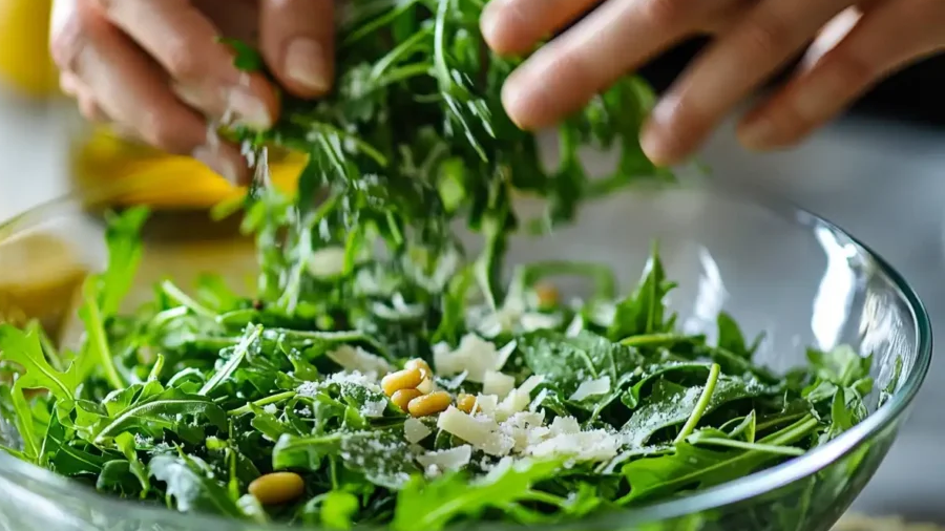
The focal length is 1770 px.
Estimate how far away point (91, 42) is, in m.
0.584
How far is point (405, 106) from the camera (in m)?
0.595
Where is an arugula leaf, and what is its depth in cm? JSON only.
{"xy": [464, 495], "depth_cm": 42.6}
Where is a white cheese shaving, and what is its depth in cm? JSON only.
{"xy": [579, 446], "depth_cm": 46.8}
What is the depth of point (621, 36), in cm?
50.7
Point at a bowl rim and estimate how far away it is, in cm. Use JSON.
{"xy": [611, 519], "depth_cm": 40.1}
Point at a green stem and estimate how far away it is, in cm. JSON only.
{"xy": [751, 446], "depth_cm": 46.0}
